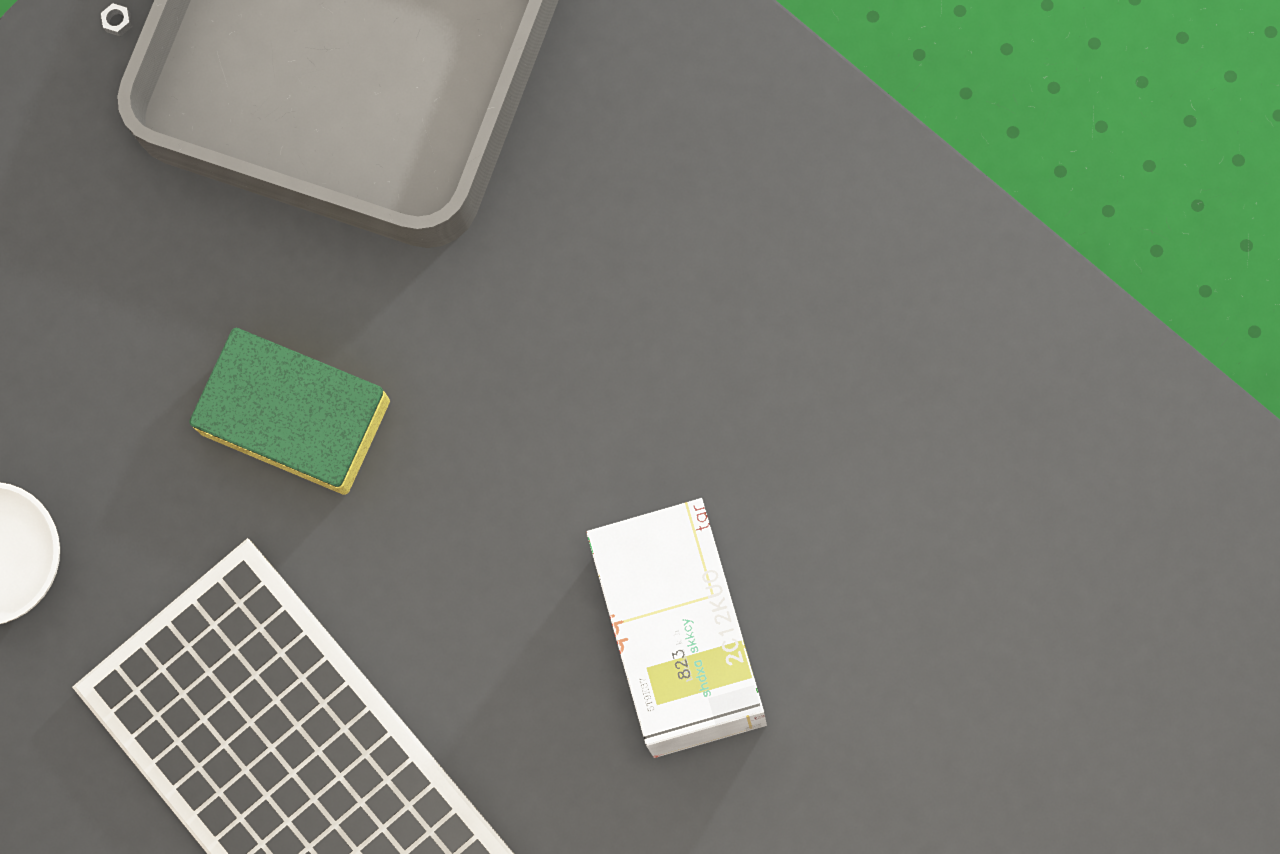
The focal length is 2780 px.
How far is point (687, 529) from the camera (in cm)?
152.1
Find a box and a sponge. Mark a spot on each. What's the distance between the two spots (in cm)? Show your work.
Box: pixel (676, 628), depth ≈ 151.0 cm
Sponge: pixel (290, 410), depth ≈ 159.3 cm
Gap in the image plane ≈ 25.0 cm
Depth gap = 159.3 - 151.0 = 8.3 cm
Distance = √(gap in the image plane² + depth gap²) = √(25.0² + 8.3²) = 26.3 cm
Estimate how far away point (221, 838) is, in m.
1.556
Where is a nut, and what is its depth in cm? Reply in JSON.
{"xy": [110, 14], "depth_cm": 167.9}
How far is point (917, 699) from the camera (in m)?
1.562
